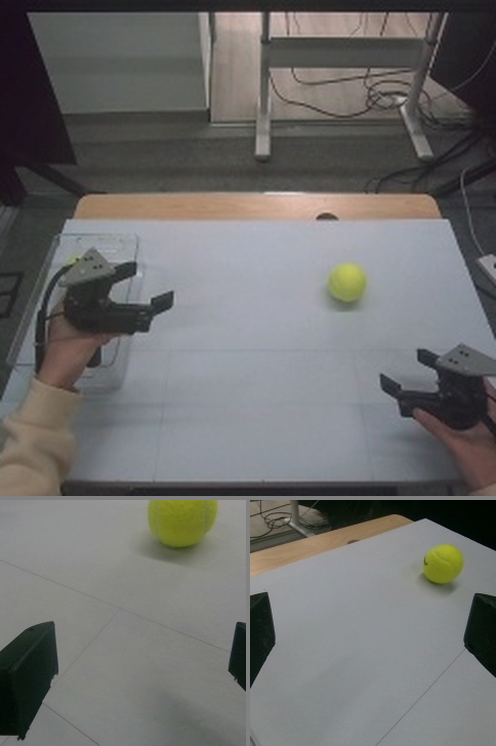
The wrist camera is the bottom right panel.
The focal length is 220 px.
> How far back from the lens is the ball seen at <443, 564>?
0.361 metres
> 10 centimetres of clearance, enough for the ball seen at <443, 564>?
yep
